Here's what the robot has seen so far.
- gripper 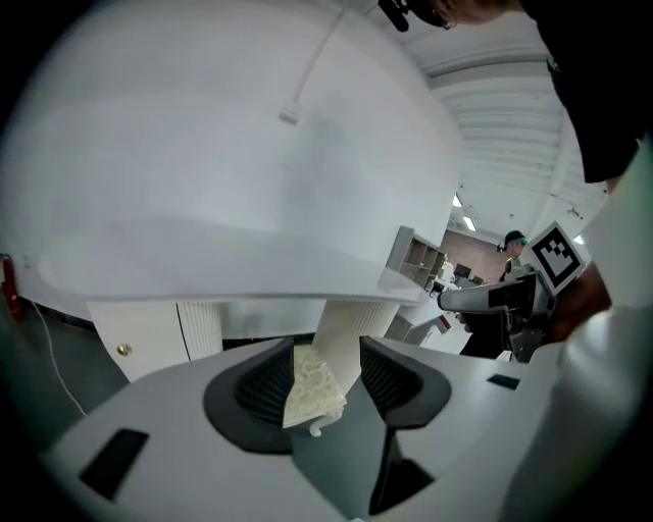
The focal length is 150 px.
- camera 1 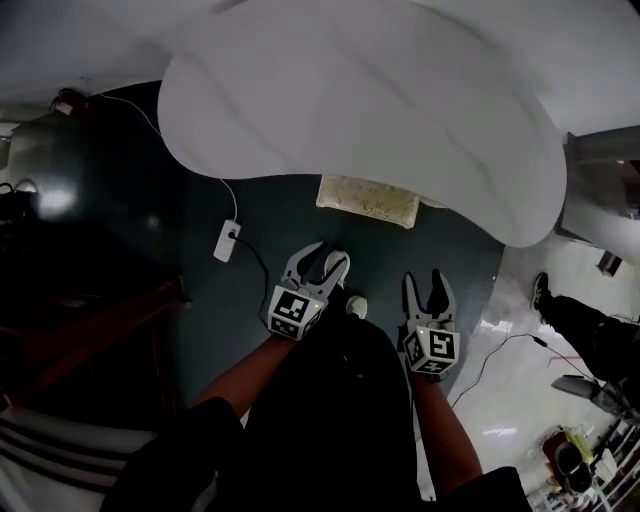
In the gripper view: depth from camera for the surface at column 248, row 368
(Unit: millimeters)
That's 61 millimetres.
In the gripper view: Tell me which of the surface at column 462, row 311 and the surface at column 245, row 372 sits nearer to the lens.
The surface at column 245, row 372 is nearer.
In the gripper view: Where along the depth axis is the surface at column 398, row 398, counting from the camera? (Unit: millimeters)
Around 68 millimetres.
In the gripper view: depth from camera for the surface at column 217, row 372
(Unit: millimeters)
I'd say 55 millimetres.
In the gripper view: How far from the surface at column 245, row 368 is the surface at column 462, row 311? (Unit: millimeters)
About 207 millimetres, straight-line.
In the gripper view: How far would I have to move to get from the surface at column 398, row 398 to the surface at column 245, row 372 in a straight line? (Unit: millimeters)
About 85 millimetres.
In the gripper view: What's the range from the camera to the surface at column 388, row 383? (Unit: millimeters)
Depth: 78 millimetres.
